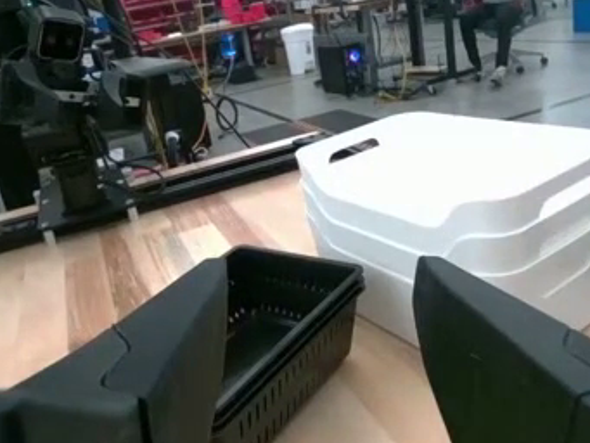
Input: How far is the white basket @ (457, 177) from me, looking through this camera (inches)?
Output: approximately 18.5 inches
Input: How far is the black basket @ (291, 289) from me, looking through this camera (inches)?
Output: approximately 16.7 inches
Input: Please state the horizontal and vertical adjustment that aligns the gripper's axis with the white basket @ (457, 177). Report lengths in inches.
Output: 5.8 inches to the right; 4.0 inches down
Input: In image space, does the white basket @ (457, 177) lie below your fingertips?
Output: no
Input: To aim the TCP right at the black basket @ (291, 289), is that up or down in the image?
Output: down
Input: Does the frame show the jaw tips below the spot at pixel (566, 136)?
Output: yes
